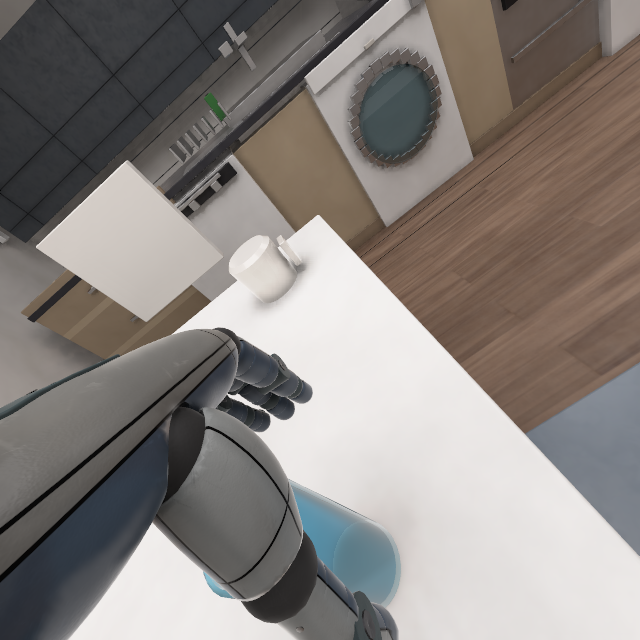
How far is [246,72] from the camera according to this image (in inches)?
83.10

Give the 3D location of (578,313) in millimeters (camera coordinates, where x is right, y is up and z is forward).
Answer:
(822, 21, 1024)

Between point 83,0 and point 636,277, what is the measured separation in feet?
8.57

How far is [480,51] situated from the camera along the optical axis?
160.3cm

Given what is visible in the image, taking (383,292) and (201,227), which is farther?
(201,227)

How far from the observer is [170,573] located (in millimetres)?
357

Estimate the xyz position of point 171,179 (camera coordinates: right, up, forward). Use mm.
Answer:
(-852, 806, 1848)

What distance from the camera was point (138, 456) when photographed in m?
0.06

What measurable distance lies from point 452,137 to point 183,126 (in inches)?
68.00

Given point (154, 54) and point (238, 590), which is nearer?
point (238, 590)

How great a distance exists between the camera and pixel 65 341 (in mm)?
2002

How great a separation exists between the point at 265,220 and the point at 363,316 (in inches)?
54.91

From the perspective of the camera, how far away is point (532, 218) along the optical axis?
1363mm

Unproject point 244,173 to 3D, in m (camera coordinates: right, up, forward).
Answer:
(-0.360, 0.699, 1.536)

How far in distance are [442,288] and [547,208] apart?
0.53 metres

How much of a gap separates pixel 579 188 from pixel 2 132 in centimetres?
284.4

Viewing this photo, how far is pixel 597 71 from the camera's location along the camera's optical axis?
1.72m

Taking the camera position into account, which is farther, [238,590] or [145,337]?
[145,337]

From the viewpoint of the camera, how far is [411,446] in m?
0.29

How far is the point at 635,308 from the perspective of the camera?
94.2 cm

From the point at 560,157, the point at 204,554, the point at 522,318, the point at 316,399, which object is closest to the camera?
the point at 204,554

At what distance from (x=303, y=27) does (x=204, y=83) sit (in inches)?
28.68

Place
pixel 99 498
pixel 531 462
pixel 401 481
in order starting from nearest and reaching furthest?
pixel 99 498 → pixel 531 462 → pixel 401 481
